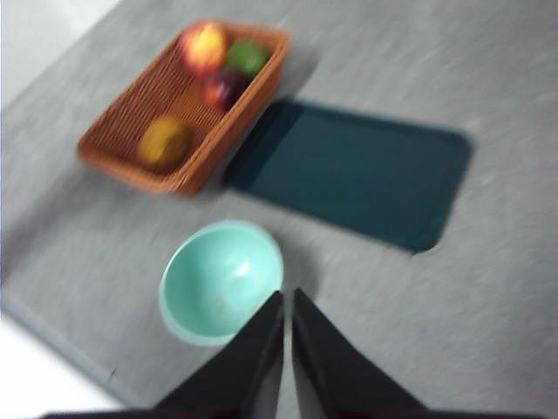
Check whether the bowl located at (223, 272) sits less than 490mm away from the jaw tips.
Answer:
Yes.
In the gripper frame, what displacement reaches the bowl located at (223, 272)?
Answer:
68mm left, 148mm down, 269mm forward.
